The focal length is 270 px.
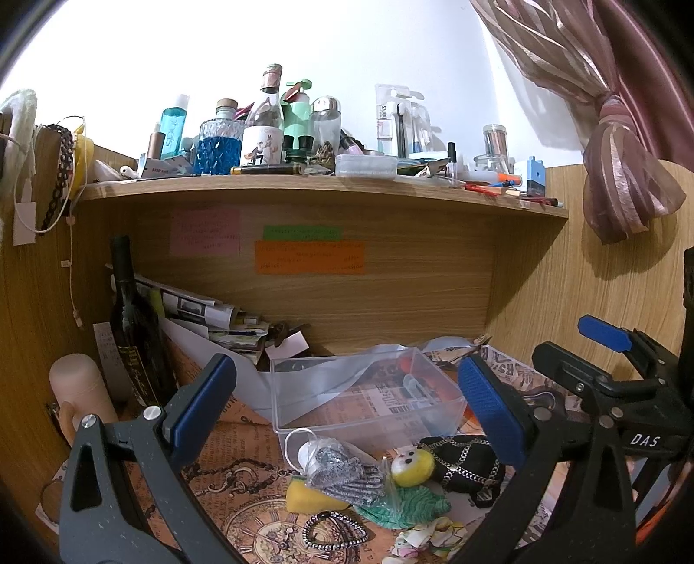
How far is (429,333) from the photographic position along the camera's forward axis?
0.568 metres

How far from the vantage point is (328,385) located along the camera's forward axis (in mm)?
435

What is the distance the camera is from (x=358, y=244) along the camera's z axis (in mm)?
498

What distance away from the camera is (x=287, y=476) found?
24.7cm

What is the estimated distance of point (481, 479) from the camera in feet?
0.663

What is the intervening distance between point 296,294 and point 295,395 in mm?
186

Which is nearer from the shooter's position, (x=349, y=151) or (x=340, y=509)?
(x=340, y=509)

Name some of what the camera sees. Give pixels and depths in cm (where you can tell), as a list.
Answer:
- beaded bracelet (334, 527)
- crowded shelf (321, 191): 27.9 cm
- flowered cloth (425, 538)
- yellow sponge (304, 499): 19.2 cm
- dark wine bottle (132, 321): 24.0 cm
- clear bag (343, 471)

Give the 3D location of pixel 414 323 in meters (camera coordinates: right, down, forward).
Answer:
(0.144, 0.093, 0.555)

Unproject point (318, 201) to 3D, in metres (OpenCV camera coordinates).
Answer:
(-0.047, -0.129, 0.420)

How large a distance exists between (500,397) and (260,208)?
462 millimetres

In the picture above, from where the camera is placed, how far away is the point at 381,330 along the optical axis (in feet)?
1.784

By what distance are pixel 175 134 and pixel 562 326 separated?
710mm

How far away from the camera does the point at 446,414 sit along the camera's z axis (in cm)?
30.9

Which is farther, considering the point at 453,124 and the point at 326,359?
the point at 453,124

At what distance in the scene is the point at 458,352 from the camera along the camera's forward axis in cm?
58.4

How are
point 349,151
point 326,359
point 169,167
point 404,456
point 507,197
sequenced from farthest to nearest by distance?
point 326,359 → point 349,151 → point 507,197 → point 169,167 → point 404,456

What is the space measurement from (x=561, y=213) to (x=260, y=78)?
61.8cm
